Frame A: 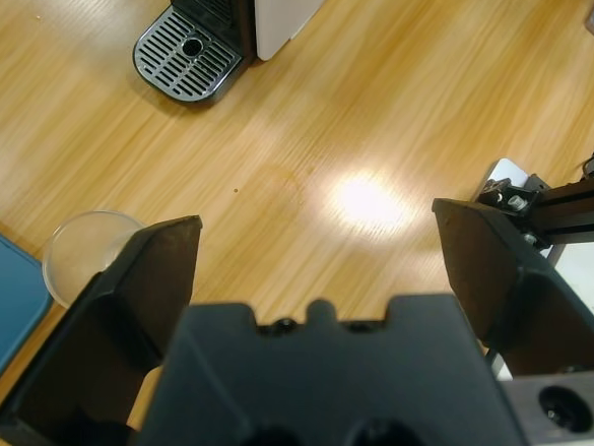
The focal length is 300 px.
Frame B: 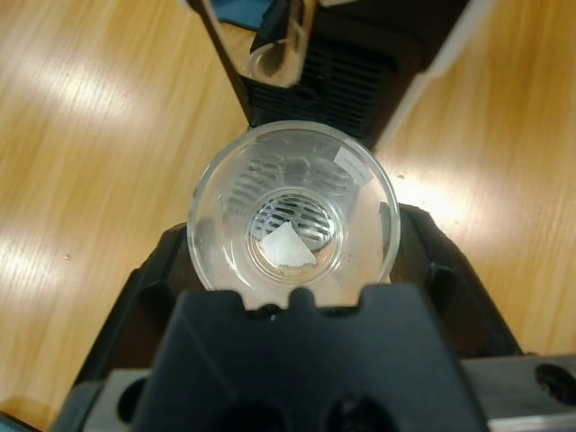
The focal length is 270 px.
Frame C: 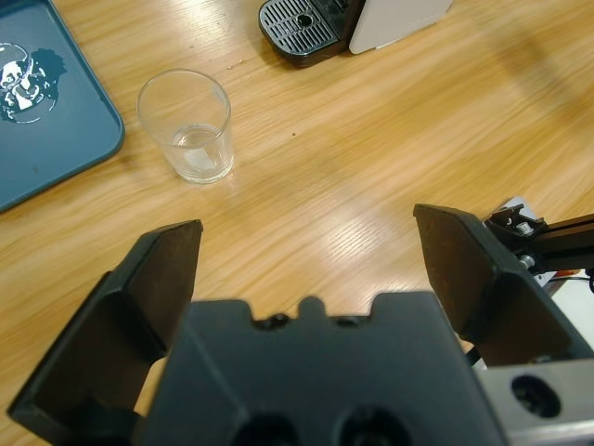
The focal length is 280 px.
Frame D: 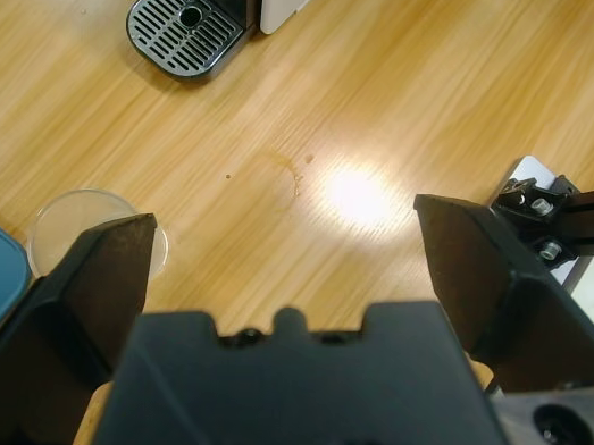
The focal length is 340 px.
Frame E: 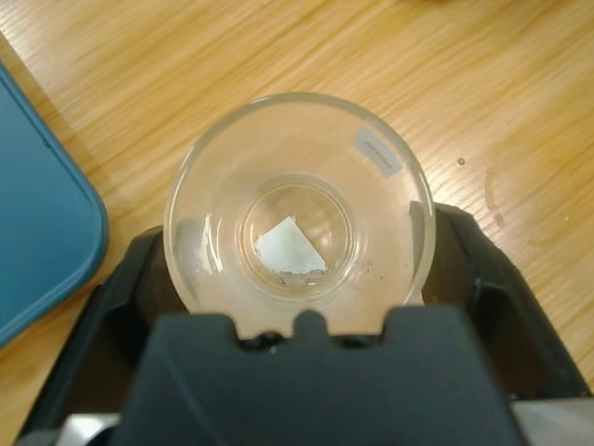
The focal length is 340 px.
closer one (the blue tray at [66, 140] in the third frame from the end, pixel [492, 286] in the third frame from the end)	Pixel [492, 286] in the third frame from the end.
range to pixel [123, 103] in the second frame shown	0.218 meters.
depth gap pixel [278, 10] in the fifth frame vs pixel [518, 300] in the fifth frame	0.104 meters.
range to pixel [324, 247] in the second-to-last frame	0.320 meters.
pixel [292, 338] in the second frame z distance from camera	0.049 meters.
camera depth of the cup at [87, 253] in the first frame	0.215 meters.
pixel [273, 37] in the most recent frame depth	0.178 meters.
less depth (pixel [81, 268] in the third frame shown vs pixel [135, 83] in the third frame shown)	Pixel [81, 268] in the third frame shown.
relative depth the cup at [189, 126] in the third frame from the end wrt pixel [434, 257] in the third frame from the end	0.201 meters.
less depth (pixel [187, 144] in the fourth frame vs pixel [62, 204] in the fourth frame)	Pixel [62, 204] in the fourth frame.
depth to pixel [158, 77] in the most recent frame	0.175 meters.
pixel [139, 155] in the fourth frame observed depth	0.299 meters.
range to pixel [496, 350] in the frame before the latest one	0.084 meters.
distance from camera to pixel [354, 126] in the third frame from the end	0.344 meters.
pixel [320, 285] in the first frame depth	0.308 meters.
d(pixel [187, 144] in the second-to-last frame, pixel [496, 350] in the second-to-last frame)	0.287 meters.
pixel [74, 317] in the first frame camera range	0.067 meters.
